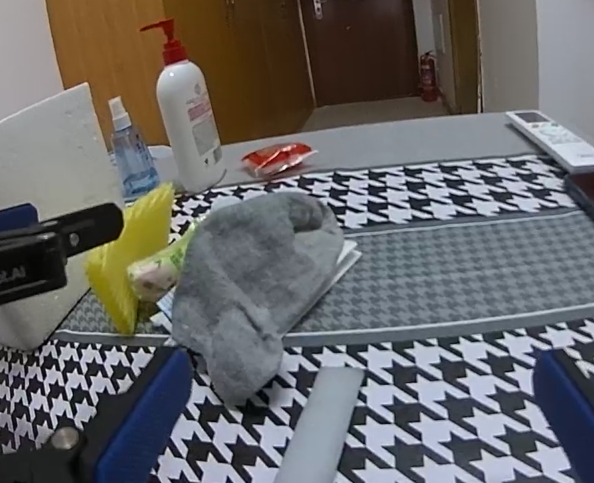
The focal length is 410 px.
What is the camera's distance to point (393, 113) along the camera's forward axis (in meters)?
3.228

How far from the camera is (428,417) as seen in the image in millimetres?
165

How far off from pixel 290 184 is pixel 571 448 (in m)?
0.375

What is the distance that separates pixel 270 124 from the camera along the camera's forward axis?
8.359 ft

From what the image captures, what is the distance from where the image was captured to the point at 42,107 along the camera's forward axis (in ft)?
0.911

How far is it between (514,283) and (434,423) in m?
0.111

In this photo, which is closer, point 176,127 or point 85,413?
point 85,413

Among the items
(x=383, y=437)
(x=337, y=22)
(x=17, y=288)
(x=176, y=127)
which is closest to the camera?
(x=17, y=288)

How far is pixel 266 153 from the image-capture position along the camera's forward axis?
456 mm

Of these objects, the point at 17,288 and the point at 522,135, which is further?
the point at 522,135

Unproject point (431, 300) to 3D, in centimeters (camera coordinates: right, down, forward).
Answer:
(7.9, 3.5, 23.1)

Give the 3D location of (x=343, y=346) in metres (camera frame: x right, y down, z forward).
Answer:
(0.024, 0.057, 0.217)

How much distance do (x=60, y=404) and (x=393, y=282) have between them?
0.233m

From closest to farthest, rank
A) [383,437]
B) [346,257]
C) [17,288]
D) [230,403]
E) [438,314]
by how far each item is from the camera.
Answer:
1. [17,288]
2. [383,437]
3. [230,403]
4. [438,314]
5. [346,257]

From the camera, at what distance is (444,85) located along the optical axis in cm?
305.9

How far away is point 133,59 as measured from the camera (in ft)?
4.611

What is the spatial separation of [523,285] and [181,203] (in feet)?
1.168

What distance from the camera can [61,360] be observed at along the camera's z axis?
25.4 cm

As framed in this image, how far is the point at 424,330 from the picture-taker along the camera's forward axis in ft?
0.697

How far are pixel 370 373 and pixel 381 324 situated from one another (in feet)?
0.117

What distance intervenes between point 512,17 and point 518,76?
233 mm

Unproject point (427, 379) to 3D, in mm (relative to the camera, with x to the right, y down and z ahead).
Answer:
(62, 68, 184)
